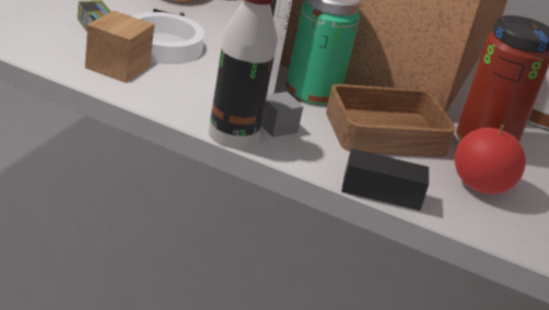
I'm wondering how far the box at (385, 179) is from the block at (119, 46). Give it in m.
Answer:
0.325 m
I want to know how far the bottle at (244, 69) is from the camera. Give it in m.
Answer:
0.771 m
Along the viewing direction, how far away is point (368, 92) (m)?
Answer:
0.918 m
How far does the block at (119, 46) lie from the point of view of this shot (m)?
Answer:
0.873 m
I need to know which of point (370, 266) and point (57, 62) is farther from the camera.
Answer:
Point (370, 266)
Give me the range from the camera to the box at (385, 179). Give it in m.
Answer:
0.771 m
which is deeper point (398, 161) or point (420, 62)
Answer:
Point (420, 62)
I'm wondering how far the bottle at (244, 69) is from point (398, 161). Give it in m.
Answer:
0.174 m
